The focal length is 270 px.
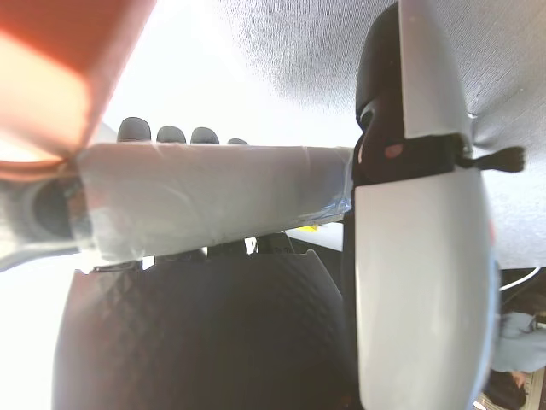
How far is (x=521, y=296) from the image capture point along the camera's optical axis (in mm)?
1274

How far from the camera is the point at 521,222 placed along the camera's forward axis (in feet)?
0.804

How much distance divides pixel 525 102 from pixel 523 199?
0.400ft

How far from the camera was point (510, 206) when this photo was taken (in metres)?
0.223

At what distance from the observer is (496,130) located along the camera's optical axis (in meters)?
0.145

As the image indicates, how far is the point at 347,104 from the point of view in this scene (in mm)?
167

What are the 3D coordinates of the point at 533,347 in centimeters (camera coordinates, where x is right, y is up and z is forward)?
(130.5, -68.0, 129.1)

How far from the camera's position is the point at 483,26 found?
0.098 metres

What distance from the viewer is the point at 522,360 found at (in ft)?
4.408

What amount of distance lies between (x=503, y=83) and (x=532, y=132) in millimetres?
43

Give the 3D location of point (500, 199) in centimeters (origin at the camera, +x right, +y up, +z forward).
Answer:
(18.6, 1.1, 21.7)

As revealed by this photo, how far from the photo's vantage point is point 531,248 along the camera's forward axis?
30.2 centimetres

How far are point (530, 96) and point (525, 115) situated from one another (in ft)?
0.047

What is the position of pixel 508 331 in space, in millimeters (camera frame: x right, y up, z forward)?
(1193, -609, 1320)

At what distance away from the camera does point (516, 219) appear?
0.794 feet
